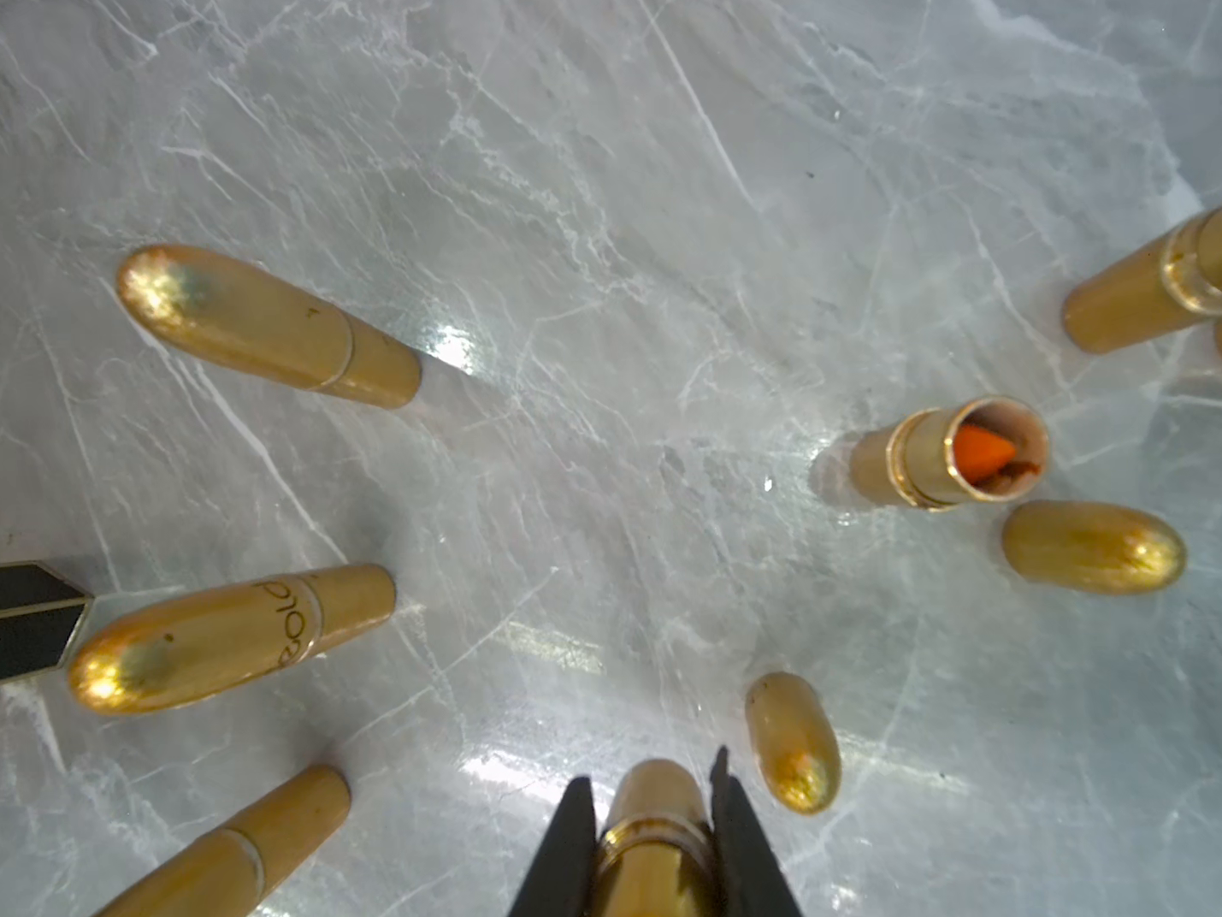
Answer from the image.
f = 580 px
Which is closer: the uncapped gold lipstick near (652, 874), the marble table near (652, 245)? uncapped gold lipstick
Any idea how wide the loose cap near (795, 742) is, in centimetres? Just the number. 1.7
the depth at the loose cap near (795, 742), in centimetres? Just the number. 12.0
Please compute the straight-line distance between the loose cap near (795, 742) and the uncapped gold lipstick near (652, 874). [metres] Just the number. 0.057
